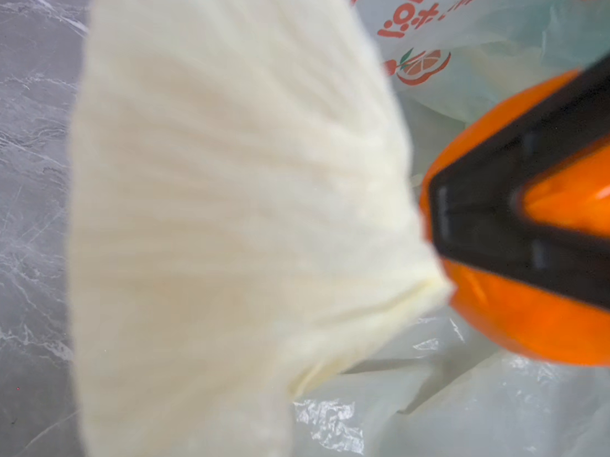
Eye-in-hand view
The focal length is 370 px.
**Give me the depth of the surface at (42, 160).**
25.8cm

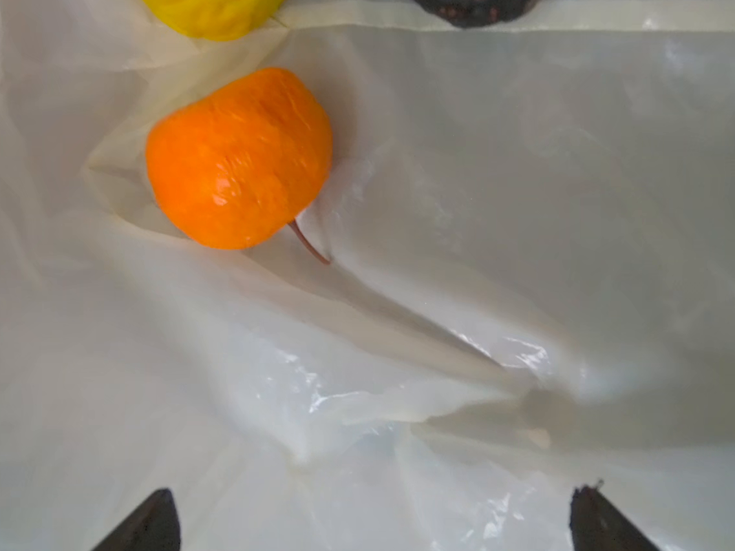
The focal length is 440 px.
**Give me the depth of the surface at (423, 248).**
16.4cm

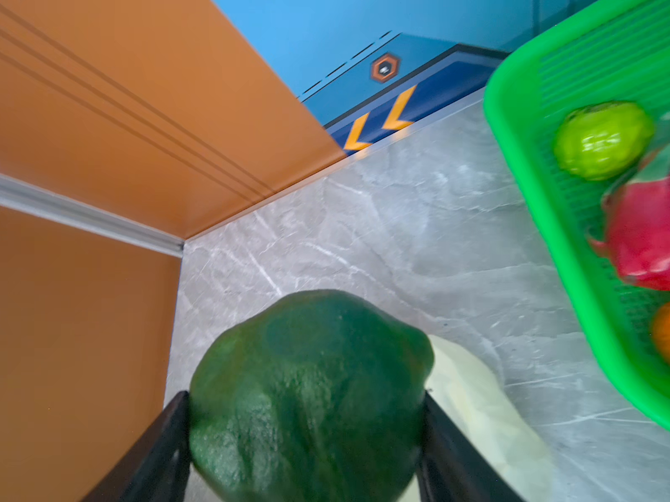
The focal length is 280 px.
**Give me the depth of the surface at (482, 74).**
46.5cm

